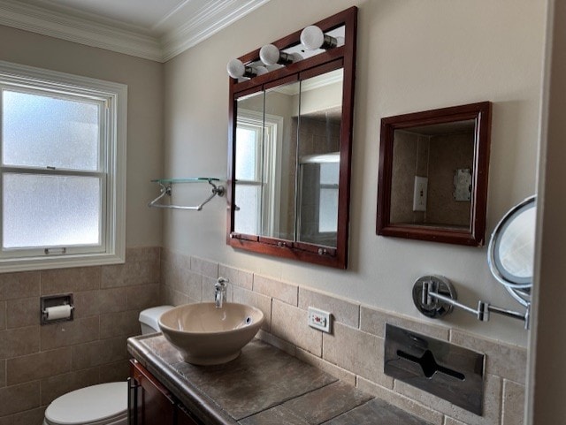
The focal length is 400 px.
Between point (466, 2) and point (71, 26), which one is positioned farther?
point (71, 26)

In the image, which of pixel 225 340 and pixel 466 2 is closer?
pixel 466 2

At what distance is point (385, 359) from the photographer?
1.33 meters

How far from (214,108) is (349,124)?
3.41 ft

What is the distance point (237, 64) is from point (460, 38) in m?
1.06

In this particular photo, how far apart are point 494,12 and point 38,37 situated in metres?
2.37

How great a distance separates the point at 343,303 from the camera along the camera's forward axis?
1.49m

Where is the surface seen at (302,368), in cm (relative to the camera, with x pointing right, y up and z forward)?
(8, -62, 158)

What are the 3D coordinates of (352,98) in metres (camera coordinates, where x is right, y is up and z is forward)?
(0.26, 0.42, 1.45)

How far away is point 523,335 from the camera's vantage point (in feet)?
3.35

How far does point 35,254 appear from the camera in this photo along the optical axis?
238 cm

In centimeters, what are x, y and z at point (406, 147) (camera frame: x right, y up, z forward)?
(42, 22, 134)

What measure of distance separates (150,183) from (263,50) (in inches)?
55.8

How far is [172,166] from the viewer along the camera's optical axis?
2.65m

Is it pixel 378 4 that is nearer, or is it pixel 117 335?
pixel 378 4

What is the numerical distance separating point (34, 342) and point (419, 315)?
2.23m

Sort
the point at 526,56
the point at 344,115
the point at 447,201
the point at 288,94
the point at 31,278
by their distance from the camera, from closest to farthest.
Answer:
the point at 526,56, the point at 447,201, the point at 344,115, the point at 288,94, the point at 31,278

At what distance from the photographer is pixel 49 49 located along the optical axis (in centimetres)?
232

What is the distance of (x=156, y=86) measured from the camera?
2732mm

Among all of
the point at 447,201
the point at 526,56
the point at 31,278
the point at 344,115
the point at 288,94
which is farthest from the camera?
the point at 31,278

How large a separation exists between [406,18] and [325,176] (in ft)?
2.01

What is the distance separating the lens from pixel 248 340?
1586 mm

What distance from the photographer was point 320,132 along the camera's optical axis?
161 centimetres
